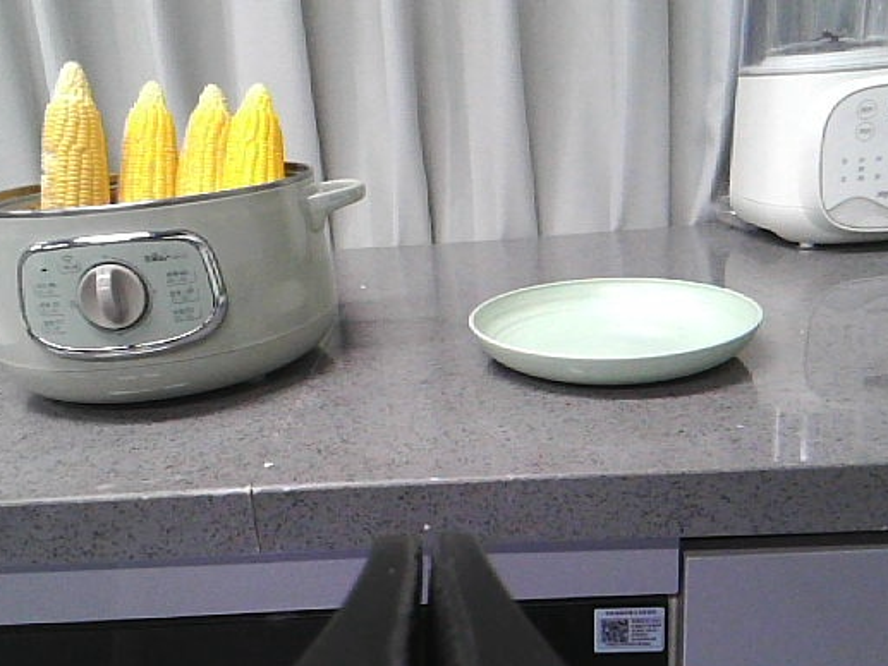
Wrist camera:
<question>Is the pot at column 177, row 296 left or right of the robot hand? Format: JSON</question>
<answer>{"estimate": "left"}</answer>
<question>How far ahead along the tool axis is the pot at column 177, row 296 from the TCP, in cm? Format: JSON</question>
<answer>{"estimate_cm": 40.6}</answer>
